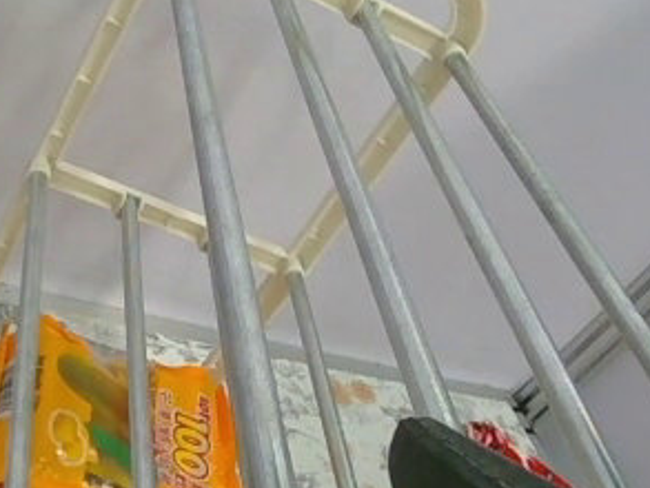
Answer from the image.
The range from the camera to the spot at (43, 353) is 552 millimetres.
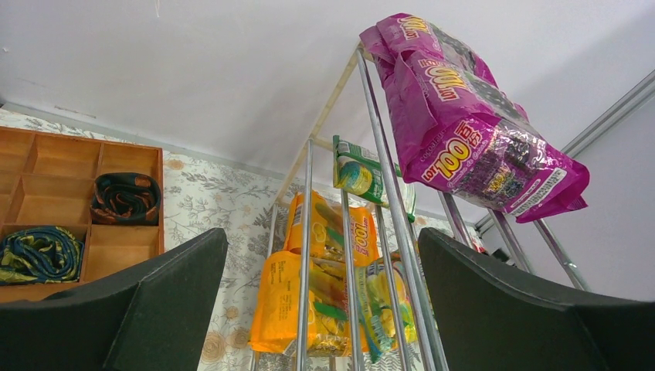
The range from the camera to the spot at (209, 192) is 620 millimetres.
